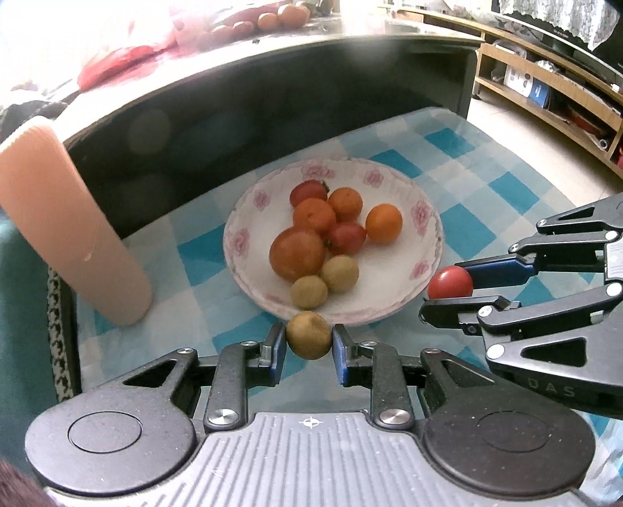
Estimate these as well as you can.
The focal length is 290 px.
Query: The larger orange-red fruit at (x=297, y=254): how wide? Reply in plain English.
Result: The real-world width of the larger orange-red fruit at (x=297, y=254) is close to 41 mm.
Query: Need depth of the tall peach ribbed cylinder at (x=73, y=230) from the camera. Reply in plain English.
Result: Seen from the camera, the tall peach ribbed cylinder at (x=73, y=230) lies at a depth of 136 mm.
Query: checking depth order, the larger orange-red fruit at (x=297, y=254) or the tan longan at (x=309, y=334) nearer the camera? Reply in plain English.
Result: Comparing how far the larger orange-red fruit at (x=297, y=254) and the tan longan at (x=309, y=334) are from the camera, the nearer is the tan longan.
